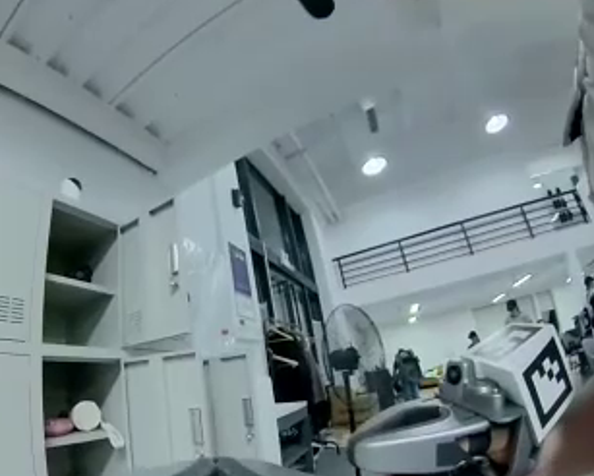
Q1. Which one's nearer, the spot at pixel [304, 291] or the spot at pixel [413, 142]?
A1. The spot at pixel [304, 291] is in front.

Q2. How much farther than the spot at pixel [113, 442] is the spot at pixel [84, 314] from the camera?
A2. The spot at pixel [84, 314] is farther by 10.9 inches.

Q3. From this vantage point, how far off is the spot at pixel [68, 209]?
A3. It's 28.2 inches away.

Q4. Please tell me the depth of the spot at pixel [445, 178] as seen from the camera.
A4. It's roughly 261.5 inches from the lens.

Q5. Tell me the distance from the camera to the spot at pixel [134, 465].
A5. It's about 22.3 inches away.

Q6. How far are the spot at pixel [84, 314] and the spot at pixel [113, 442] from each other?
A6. Approximately 19.3 inches.

